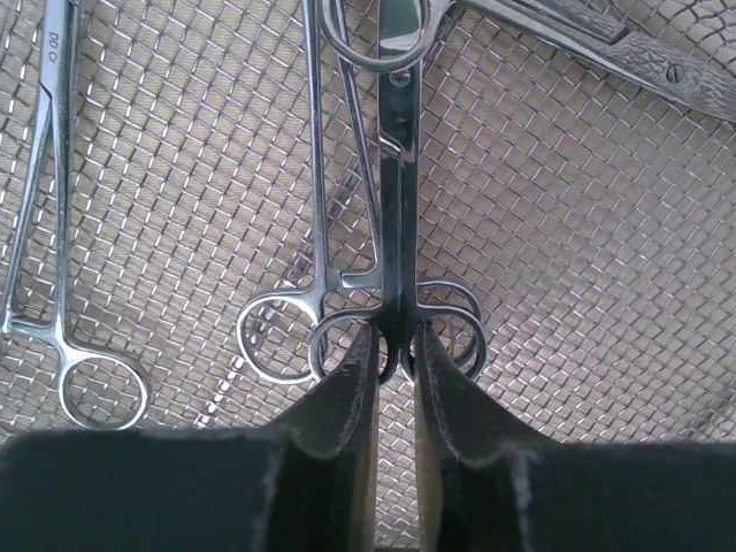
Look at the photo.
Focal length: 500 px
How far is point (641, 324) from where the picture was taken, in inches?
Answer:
Estimated at 6.1 inches.
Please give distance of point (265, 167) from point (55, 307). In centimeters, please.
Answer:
7.8 centimeters
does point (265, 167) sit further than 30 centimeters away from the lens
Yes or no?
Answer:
no
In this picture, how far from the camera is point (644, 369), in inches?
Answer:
6.3 inches or so.
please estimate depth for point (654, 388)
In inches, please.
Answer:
Looks like 6.4 inches.
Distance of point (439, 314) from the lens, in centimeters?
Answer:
Maybe 15.0 centimeters.
